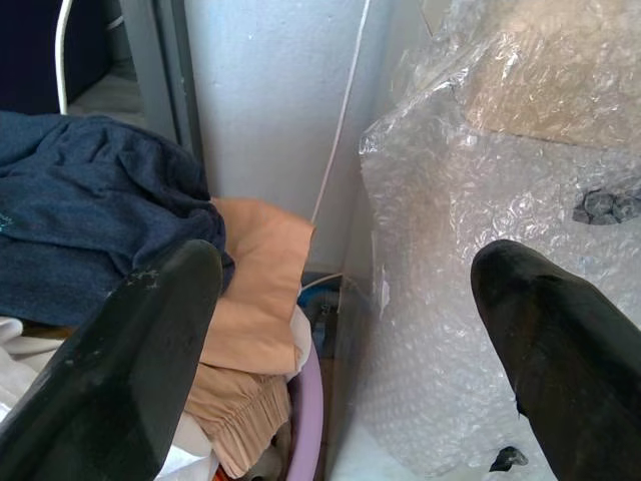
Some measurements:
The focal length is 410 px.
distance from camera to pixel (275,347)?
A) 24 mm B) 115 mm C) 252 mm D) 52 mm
C
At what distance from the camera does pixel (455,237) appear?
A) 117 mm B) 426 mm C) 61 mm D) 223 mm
D
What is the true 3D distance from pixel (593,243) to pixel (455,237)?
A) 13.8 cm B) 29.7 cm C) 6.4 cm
C
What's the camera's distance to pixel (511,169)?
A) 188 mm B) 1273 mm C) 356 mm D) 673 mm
A
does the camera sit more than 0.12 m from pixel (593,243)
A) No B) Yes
B
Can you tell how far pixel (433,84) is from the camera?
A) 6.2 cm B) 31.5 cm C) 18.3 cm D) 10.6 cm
C
